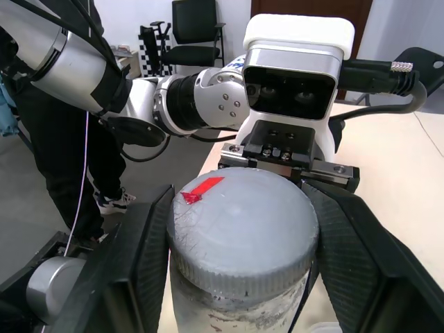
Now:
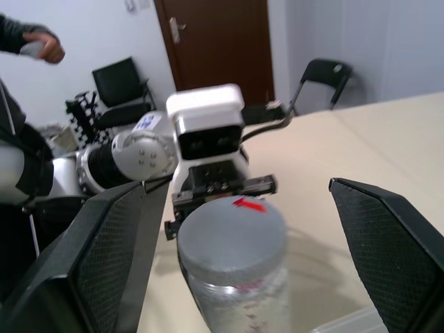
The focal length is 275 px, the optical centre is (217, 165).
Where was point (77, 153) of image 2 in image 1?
[159, 79]
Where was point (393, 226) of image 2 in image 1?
on the gripper
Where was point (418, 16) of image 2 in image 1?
out of view
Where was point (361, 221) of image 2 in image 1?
on the gripper
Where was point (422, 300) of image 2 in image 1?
on the gripper
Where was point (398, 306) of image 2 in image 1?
on the gripper
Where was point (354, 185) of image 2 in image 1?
on the gripper
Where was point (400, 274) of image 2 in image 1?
on the gripper
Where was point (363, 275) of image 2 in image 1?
on the gripper
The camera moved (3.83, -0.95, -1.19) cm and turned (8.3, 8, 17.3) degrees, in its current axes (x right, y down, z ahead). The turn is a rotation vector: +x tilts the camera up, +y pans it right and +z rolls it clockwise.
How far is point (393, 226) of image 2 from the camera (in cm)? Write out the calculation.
Same point in image 1: it moves with the camera, so can't triangulate
Depth ~ 6.8 cm
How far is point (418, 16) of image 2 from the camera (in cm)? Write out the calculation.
Same point in image 1: out of view, so can't triangulate
Depth ~ 81.3 cm
